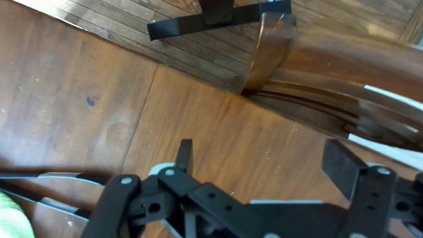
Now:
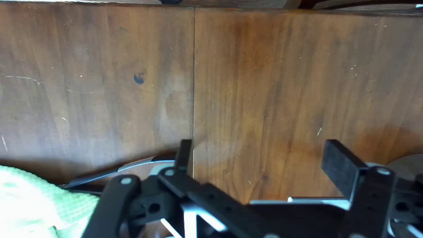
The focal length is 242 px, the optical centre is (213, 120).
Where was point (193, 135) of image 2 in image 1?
[123, 165]
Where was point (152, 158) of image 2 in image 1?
[77, 174]
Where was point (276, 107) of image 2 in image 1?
[201, 164]
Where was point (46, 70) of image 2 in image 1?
[4, 63]
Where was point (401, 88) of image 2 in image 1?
[298, 179]
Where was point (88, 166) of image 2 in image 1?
[9, 163]
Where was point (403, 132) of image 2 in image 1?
hidden
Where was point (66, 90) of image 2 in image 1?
[17, 87]
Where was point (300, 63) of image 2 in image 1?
[229, 135]
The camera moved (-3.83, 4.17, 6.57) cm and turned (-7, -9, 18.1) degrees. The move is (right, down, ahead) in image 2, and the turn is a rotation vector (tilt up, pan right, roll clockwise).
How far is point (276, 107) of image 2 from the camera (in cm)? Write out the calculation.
In image 1: (201, 164)
Lens distortion: small
With the camera's turn undone = (201, 164) rotated by (7, 9, -18.1) degrees = (248, 130)
Disparity in x = 248 - 276 = -28 px
Pixels from centre = 248 - 213 = 35 px
Depth = (focal length · move right - pixels from centre · move ahead) / disparity = (242 · (-3.83) - 35 · 6.57) / (-28) = (-926.86 - 229.95) / (-28) = -1156.81 / (-28) = 41.3 cm
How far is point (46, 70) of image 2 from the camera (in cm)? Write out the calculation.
In image 1: (4, 63)
Lens distortion: small
With the camera's turn undone = (4, 63) rotated by (7, 9, -18.1) degrees = (49, 96)
Disparity in y = 96 - 70 = 26 px
Pixels from centre = 96 - 120 = -24 px
Depth = (focal length · move down - pixels from centre · move ahead) / disparity = (242 · 4.17 - (-24) · 6.57) / 26 = (1009.14 - (-157.68)) / 26 = 1166.82 / 26 = 44.9 cm
